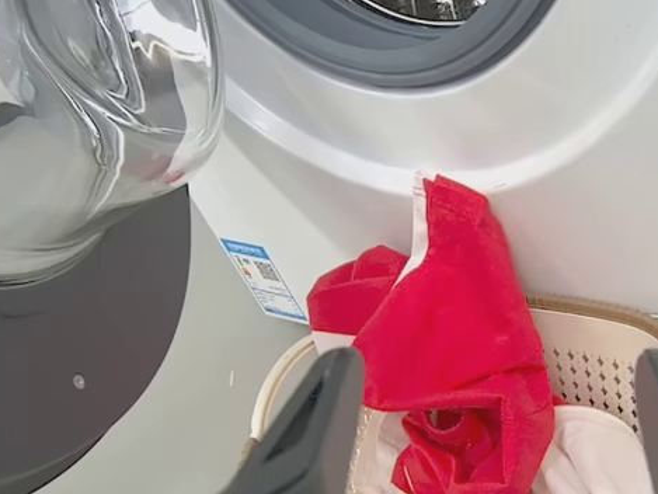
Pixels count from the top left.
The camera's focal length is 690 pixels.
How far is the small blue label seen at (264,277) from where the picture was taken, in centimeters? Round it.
It's about 79 centimeters away.
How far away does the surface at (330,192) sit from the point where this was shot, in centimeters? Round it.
Around 61 centimeters.
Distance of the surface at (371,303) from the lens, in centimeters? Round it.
The surface at (371,303) sits about 54 centimeters away.
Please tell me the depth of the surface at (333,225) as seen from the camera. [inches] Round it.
25 inches or so.
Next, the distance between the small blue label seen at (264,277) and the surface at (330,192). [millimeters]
I get 210 millimeters.
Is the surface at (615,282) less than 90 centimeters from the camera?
yes
